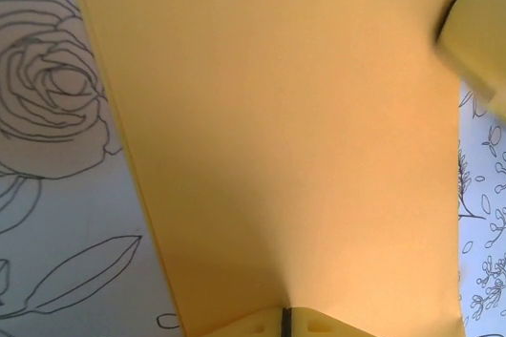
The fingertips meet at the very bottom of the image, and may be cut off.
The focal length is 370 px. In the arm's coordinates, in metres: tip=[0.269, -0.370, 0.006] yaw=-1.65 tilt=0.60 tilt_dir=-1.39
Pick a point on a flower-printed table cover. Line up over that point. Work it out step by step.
Flower-printed table cover: pixel (35, 248)
Spot straight below the gripper: (282, 325)
Offset right in the image: about -0.048 m
Offset up in the image: about 0.035 m
Image right, in the arm's axes = (cos(yaw), sin(yaw)) = (cos(-1.65), sin(-1.65)) = (-0.079, -0.997)
Image up, in the arm's axes = (-sin(yaw), cos(yaw)) = (0.997, -0.079)
Move = offset right * image right + offset up * image up = -0.048 * (-0.079, -0.997) + 0.035 * (0.997, -0.079) = (0.039, 0.045) m
New position = tip + move = (0.269, -0.370) + (0.039, 0.045) = (0.308, -0.325) m
Length of the move = sqrt(0.039^2 + 0.045^2) = 0.060 m
Lined up to begin with (within 0.02 m)? 0.060 >= 0.02, so no
